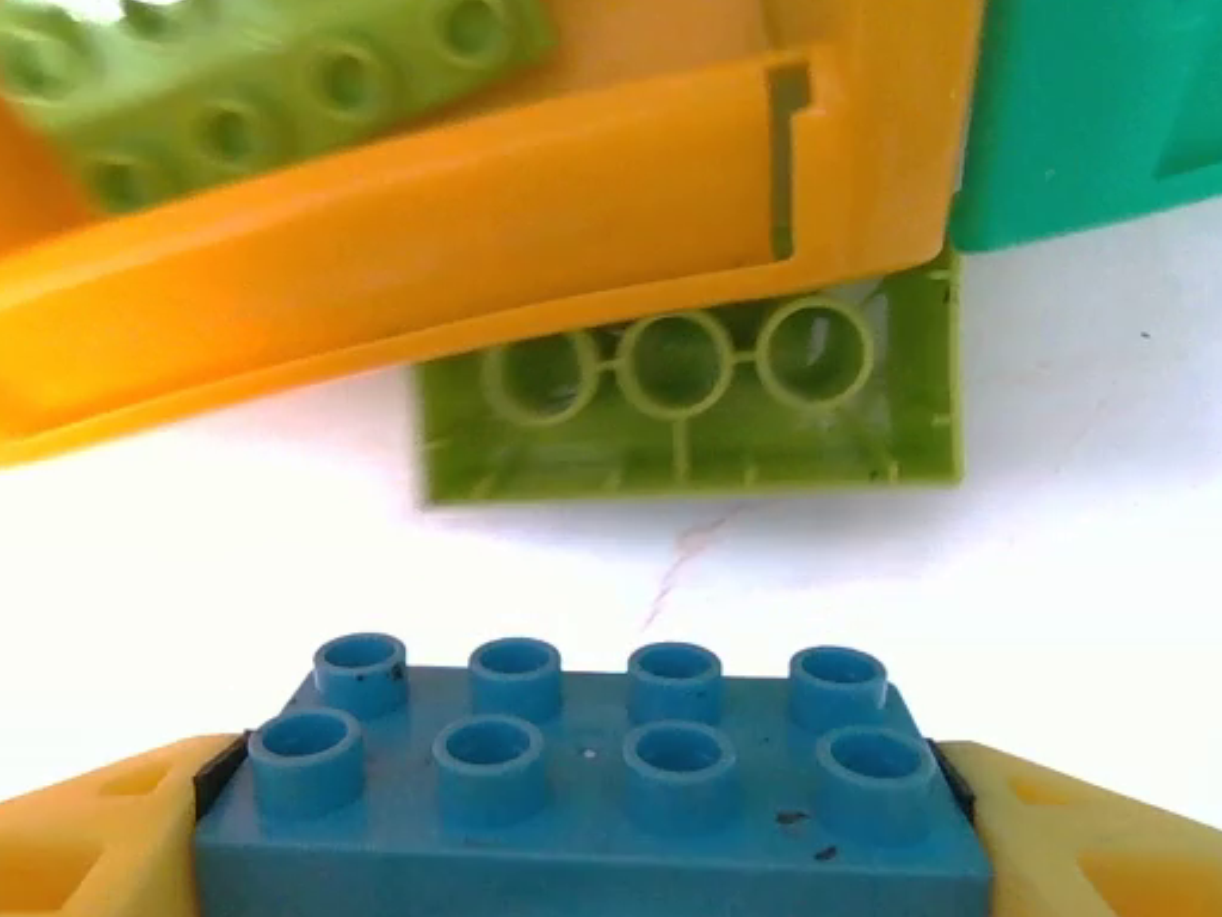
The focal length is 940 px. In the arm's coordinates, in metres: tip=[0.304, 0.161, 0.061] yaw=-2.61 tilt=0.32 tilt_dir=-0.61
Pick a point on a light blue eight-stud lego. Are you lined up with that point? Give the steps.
Light blue eight-stud lego: pixel (590, 832)
Spot straight below the gripper: (586, 796)
Gap right in the picture: about 0.004 m
Gap up in the picture: about 0.008 m (measured in the arm's xy plane; from this camera angle, the point appears below the landing spot)
Picture right, in the arm's axes = (cos(yaw), sin(yaw)) = (cos(-2.61), sin(-2.61)) = (-0.862, -0.507)
Picture up, in the arm's axes = (-sin(yaw), cos(yaw)) = (0.507, -0.862)
Move = gap right * picture right + gap up * picture up = 0.004 * (-0.862, -0.507) + 0.008 * (0.507, -0.862) = (0.001, -0.009) m
New position = tip + move = (0.304, 0.161) + (0.001, -0.009) = (0.305, 0.152) m
Length of the move = sqrt(0.001^2 + (-0.009)^2) = 0.009 m
Lined up (within 0.02 m)? 0.009 < 0.02, so yes
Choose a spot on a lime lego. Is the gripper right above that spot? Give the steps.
Lime lego: pixel (686, 395)
Spot straight below the gripper: (586, 796)
Gap right in the picture: about 0.009 m
Gap up in the picture: about 0.037 m
Picture right, in the arm's axes = (cos(yaw), sin(yaw)) = (cos(-2.61), sin(-2.61)) = (-0.862, -0.507)
Picture up, in the arm's axes = (-sin(yaw), cos(yaw)) = (0.507, -0.862)
Move = gap right * picture right + gap up * picture up = 0.009 * (-0.862, -0.507) + 0.037 * (0.507, -0.862) = (0.011, -0.036) m
New position = tip + move = (0.304, 0.161) + (0.011, -0.036) = (0.315, 0.125) m
Length of the move = sqrt(0.011^2 + (-0.036)^2) = 0.038 m
Lined up (within 0.02 m)? 0.038 >= 0.02, so no
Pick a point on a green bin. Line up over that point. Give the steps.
Green bin: pixel (1151, 103)
Spot straight below the gripper: (586, 796)
Gap right in the picture: about 0.047 m
Gap up in the picture: about 0.065 m
Picture right, in the arm's axes = (cos(yaw), sin(yaw)) = (cos(-2.61), sin(-2.61)) = (-0.862, -0.507)
Picture up, in the arm's axes = (-sin(yaw), cos(yaw)) = (0.507, -0.862)
Move = gap right * picture right + gap up * picture up = 0.047 * (-0.862, -0.507) + 0.065 * (0.507, -0.862) = (-0.008, -0.080) m
New position = tip + move = (0.304, 0.161) + (-0.008, -0.080) = (0.296, 0.081) m
Length of the move = sqrt((-0.008)^2 + (-0.080)^2) = 0.080 m
Already lined up (within 0.02 m)? 0.080 >= 0.02, so no
